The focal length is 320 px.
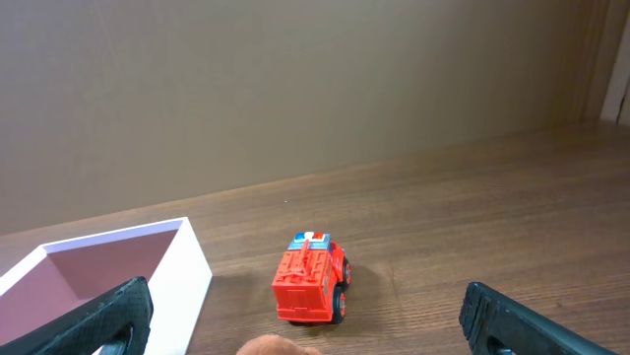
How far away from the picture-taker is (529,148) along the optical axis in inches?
21.93

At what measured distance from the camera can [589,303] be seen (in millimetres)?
276

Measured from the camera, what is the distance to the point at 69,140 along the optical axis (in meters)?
0.598

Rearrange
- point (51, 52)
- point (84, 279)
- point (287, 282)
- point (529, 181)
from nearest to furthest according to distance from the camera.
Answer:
point (287, 282) < point (84, 279) < point (529, 181) < point (51, 52)

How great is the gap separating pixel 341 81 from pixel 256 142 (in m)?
0.194

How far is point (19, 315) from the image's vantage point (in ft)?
1.112

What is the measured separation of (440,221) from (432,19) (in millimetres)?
338

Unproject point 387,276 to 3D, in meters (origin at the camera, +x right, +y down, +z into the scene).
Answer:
(0.083, 0.110, 0.352)

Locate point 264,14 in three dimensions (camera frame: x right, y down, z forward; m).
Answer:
(-0.077, -0.261, 0.513)

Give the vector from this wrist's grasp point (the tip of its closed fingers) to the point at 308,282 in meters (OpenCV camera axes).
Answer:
(-0.003, 0.058, 0.183)

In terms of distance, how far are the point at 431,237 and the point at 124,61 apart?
558mm

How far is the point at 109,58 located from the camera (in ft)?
1.758

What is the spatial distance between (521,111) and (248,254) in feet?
1.839

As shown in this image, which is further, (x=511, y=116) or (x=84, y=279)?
(x=511, y=116)

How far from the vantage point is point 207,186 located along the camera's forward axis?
647 mm

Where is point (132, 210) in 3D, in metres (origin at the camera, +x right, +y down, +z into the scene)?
(-0.370, 0.070, 0.654)

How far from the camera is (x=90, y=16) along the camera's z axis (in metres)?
0.504

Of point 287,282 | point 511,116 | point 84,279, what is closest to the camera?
point 287,282

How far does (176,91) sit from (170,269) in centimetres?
36.7

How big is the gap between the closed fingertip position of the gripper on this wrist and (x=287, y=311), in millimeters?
219

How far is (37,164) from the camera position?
0.616 m

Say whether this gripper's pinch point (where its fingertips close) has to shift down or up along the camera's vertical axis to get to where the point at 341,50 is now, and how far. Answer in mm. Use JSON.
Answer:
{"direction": "up", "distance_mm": 249}

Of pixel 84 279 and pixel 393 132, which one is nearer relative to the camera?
pixel 84 279

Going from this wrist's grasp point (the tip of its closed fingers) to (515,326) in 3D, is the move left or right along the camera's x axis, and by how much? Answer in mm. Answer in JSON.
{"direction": "right", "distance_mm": 46}

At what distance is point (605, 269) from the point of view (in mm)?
303

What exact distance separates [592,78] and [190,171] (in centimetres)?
77.5

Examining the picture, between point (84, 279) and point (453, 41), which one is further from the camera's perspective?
point (453, 41)
